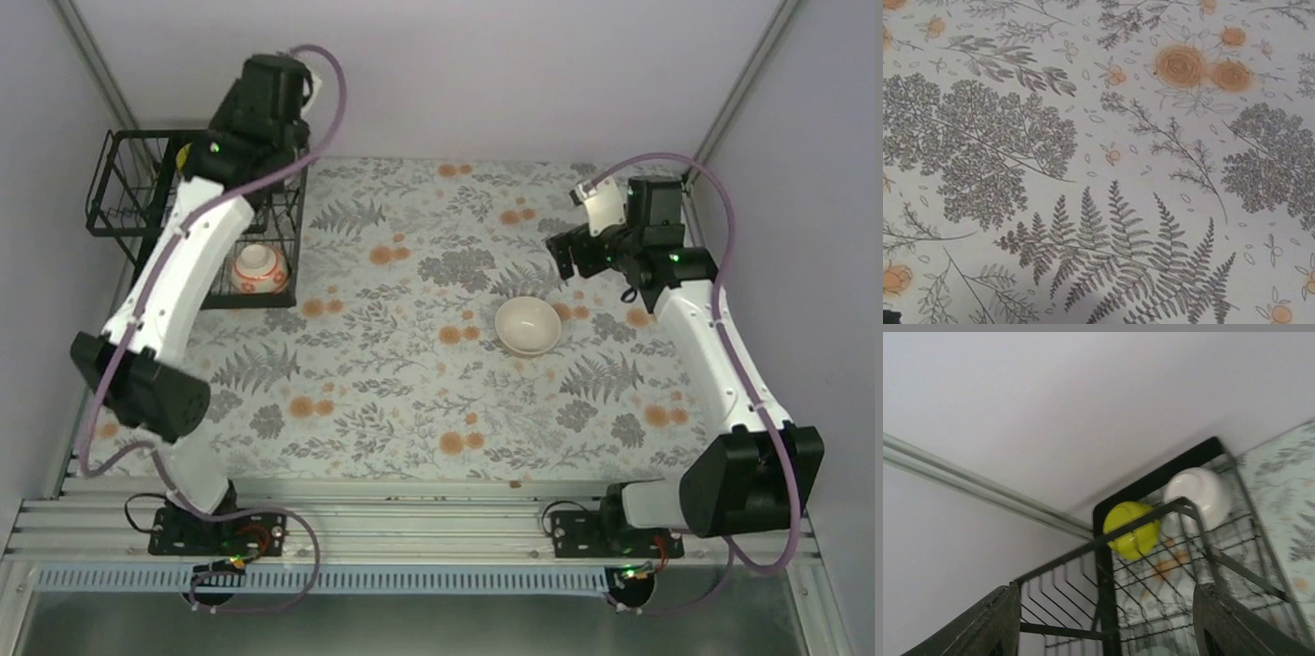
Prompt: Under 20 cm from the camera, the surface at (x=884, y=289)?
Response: no

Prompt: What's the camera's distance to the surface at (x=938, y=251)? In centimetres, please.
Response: 34.2 cm

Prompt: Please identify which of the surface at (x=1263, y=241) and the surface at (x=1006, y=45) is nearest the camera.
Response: the surface at (x=1263, y=241)

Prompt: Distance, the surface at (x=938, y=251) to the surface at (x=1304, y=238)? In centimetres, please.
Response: 24.5 cm

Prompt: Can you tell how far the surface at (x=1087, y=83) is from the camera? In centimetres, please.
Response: 39.4 cm

